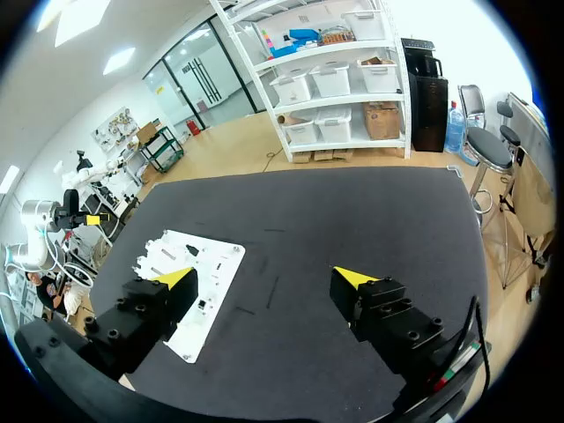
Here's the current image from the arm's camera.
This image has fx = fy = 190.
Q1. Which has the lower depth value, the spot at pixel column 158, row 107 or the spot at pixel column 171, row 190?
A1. the spot at pixel column 171, row 190

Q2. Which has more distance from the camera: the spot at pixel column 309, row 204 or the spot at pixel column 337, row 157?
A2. the spot at pixel column 337, row 157

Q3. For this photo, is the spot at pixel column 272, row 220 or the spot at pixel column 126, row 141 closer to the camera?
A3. the spot at pixel column 272, row 220

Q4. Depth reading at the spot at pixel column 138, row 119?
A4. 2.83 m

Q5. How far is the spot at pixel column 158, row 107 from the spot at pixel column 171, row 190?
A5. 3.91 m

